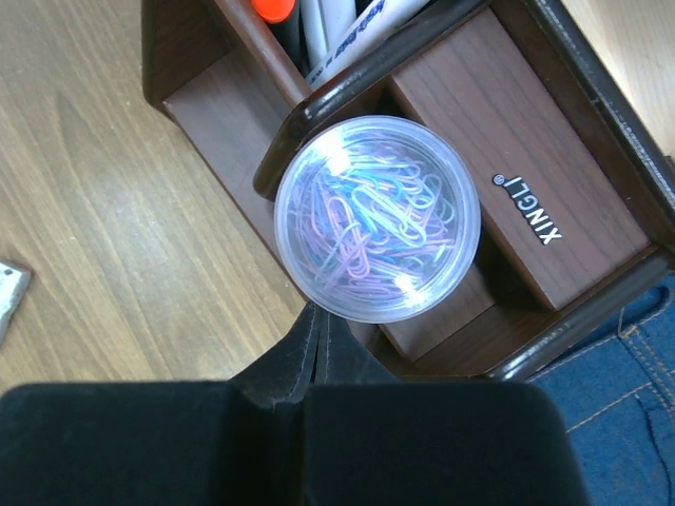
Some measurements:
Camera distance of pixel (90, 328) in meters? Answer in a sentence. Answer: In this image, the depth of pixel (90, 328) is roughly 0.250 m.
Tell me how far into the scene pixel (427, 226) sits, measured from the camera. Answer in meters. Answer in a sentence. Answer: The distance from the camera to pixel (427, 226) comes out to 0.116 m.
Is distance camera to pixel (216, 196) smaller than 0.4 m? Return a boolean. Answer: true
